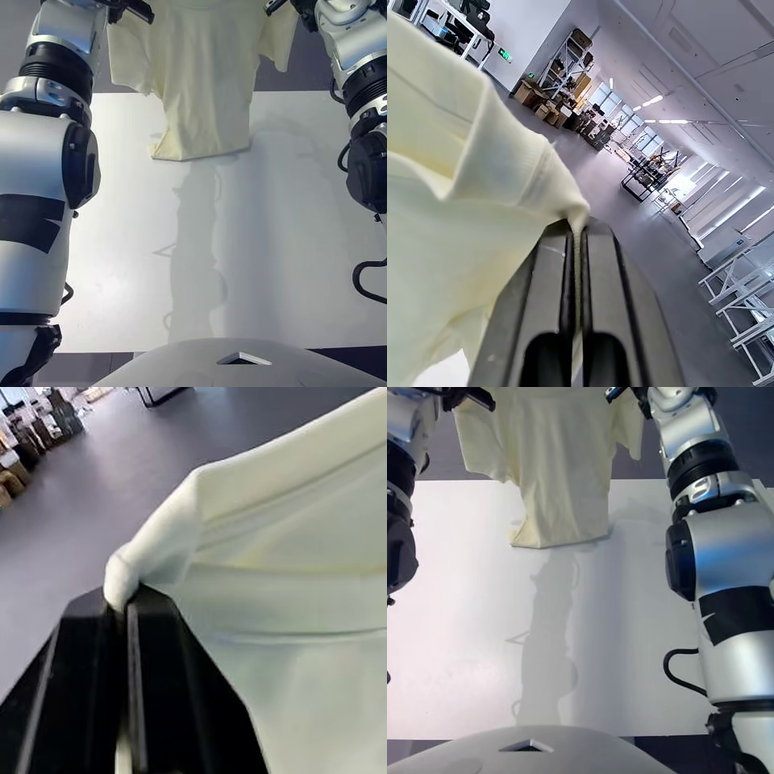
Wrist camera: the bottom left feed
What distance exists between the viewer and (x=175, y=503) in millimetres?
83

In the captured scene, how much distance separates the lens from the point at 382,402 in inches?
3.94

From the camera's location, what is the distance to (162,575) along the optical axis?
3.30 inches

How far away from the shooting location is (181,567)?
0.09m

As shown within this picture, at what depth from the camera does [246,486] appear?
3.53 inches

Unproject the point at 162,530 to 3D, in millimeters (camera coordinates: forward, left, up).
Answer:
(81, 7, 10)

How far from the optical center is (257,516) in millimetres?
96

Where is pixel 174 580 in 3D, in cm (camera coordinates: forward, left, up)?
(8.6, 0.4, 0.0)

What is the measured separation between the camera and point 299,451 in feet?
0.31

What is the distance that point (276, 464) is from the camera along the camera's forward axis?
93 millimetres

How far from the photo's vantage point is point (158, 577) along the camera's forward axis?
0.08 meters

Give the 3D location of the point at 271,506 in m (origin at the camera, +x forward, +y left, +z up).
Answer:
(0.095, -0.018, 0.017)
